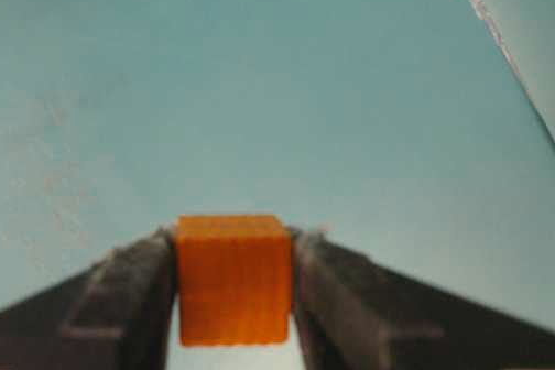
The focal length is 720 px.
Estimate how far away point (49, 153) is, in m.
0.35
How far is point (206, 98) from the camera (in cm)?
35.1
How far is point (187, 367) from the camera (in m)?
0.37
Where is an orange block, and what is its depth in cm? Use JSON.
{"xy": [234, 279], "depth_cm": 14.0}
